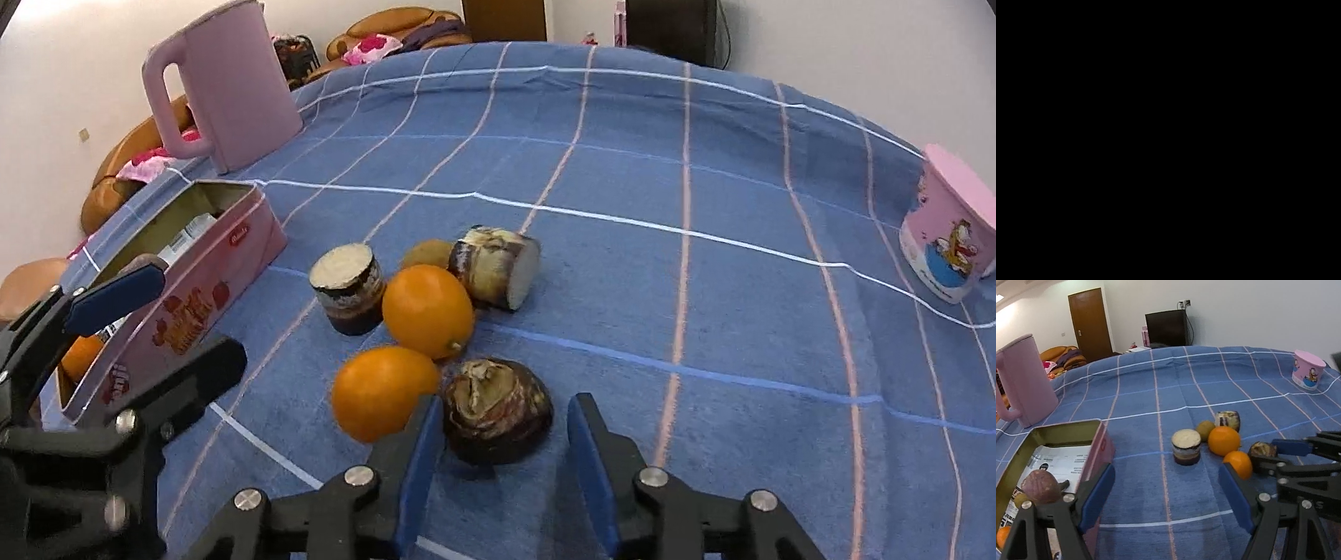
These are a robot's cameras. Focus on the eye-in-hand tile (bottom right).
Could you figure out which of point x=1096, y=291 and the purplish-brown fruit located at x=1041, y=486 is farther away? Point x=1096, y=291
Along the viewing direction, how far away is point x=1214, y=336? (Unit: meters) 1.338 m
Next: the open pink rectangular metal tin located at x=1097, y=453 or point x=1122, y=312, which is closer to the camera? The open pink rectangular metal tin located at x=1097, y=453
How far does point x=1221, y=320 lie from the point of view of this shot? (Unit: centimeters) 116.8 cm
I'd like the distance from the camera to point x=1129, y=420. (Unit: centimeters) 26.7 cm
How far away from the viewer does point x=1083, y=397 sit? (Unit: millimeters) 358 mm
